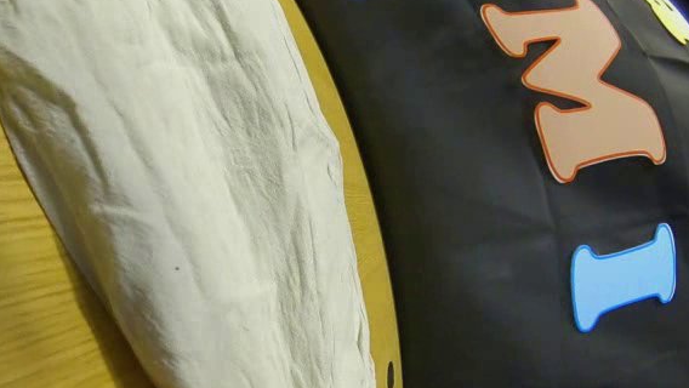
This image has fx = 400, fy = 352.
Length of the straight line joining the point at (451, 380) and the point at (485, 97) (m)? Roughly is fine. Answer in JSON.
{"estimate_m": 0.60}
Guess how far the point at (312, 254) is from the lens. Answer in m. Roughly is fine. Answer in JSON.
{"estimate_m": 0.23}
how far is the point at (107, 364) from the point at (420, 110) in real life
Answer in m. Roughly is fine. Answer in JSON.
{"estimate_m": 0.71}
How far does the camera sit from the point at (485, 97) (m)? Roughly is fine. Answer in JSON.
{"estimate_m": 0.68}
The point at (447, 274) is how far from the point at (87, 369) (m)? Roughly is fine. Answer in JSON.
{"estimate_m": 0.68}
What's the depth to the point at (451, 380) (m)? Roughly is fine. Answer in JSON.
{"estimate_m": 0.69}
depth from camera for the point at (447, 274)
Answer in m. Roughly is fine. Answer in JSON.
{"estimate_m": 0.70}
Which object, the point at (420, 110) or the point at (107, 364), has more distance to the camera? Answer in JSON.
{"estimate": "point at (420, 110)"}
